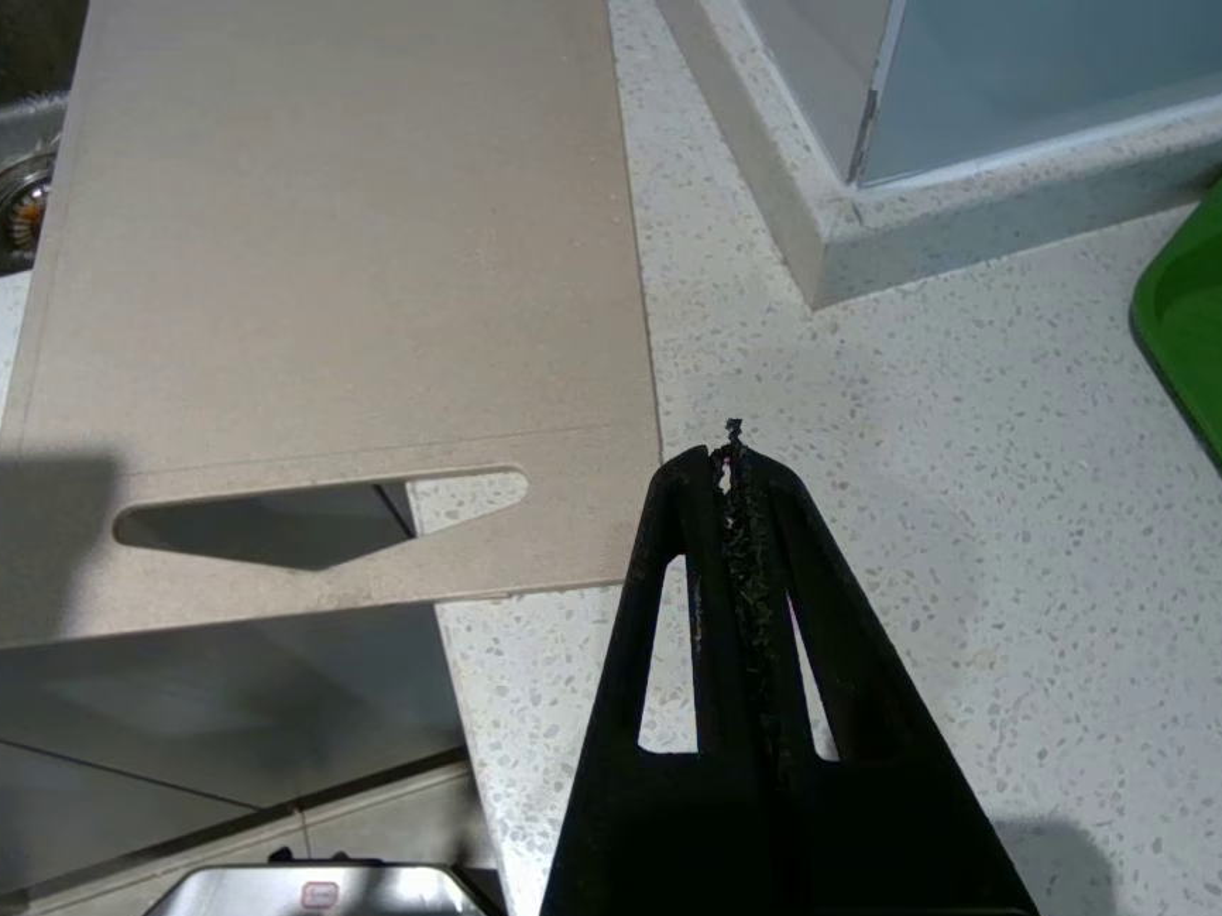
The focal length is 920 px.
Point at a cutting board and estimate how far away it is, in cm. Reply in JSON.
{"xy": [335, 308], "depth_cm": 37.8}
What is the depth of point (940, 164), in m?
0.346
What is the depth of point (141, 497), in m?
0.346
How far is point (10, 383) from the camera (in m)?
0.366
